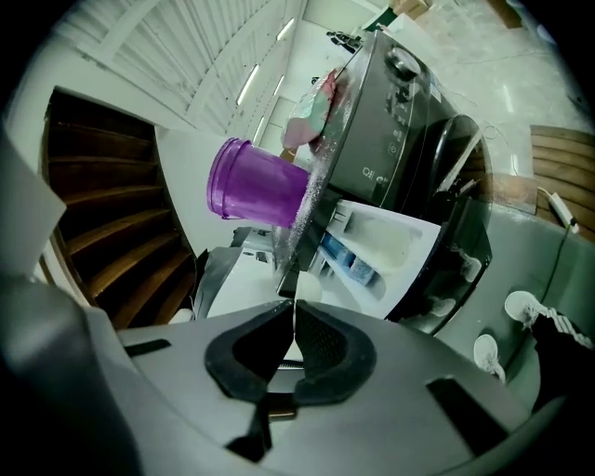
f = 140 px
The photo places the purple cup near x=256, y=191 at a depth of twenty-three centimetres.
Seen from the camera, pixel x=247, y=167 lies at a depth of twenty-one centimetres.
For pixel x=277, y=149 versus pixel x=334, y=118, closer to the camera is pixel x=334, y=118.
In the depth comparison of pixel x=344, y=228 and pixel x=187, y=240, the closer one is pixel x=344, y=228.
